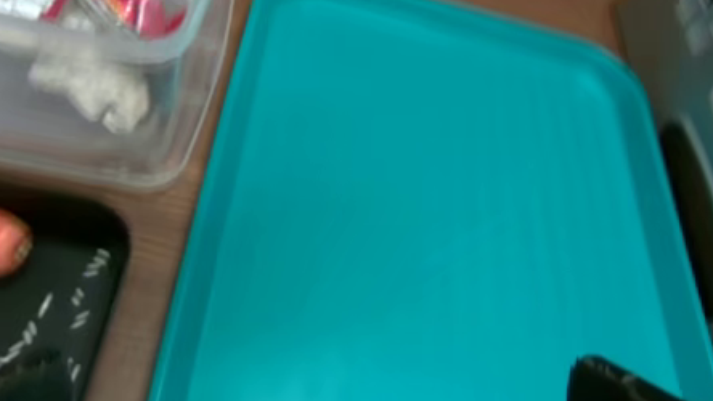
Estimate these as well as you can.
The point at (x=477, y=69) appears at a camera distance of 0.396m.
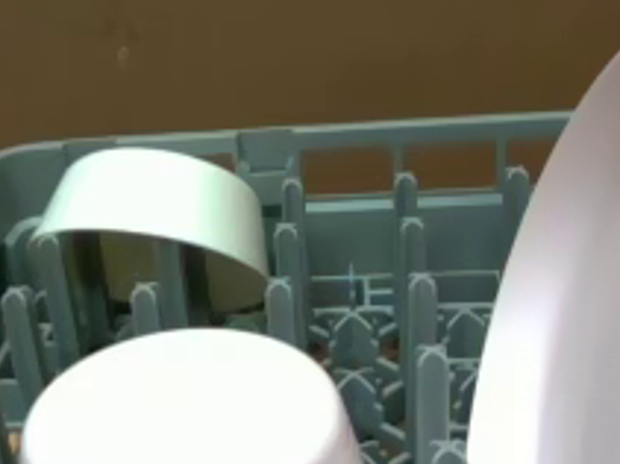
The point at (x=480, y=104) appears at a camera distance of 0.599m.
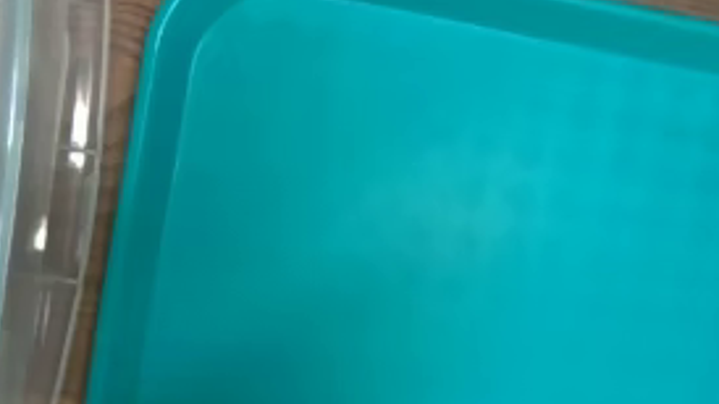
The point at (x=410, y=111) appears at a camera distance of 0.322m.
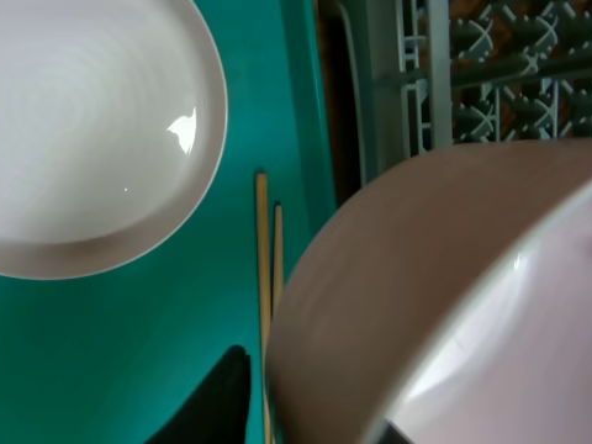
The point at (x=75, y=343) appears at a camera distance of 0.243m.
